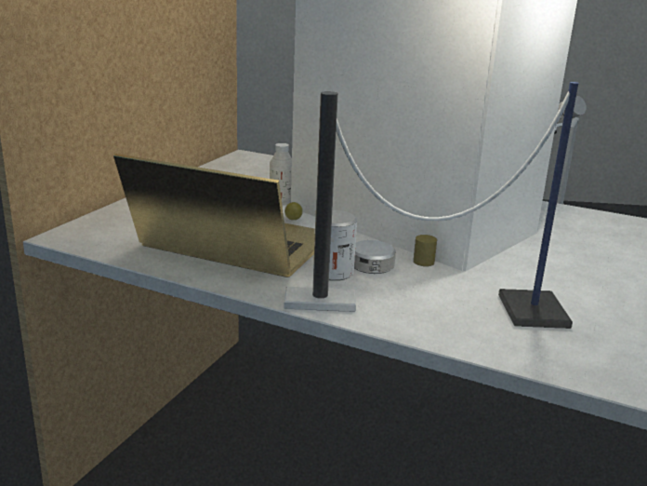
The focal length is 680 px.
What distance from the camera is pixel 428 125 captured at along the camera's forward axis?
1.248 m

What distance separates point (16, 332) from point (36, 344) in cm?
93.2

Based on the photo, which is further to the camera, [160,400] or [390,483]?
[160,400]

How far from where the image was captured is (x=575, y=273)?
129.4 cm

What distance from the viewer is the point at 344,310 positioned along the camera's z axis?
1.114 meters

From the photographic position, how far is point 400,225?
1.354 m

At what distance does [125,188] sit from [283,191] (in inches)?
16.51

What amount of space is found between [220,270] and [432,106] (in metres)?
0.484

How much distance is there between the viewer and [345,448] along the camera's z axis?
180.4cm

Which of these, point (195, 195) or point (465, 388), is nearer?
point (195, 195)

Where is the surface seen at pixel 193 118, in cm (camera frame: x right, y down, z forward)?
(-34.1, -32.7, 178.1)

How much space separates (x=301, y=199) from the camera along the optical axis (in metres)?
1.528

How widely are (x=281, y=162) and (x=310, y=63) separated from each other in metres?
0.240

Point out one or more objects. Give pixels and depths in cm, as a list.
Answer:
- can (374, 257): 123.9 cm
- laptop (213, 215): 119.5 cm
- cylinder (425, 250): 128.0 cm
- bottle (282, 170): 154.0 cm

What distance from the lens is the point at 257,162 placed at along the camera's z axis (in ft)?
6.181

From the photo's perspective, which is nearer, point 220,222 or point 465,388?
point 220,222

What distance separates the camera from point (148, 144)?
5.350 feet

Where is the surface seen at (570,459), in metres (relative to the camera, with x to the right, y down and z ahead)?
(0.645, 0.565, 1.808)
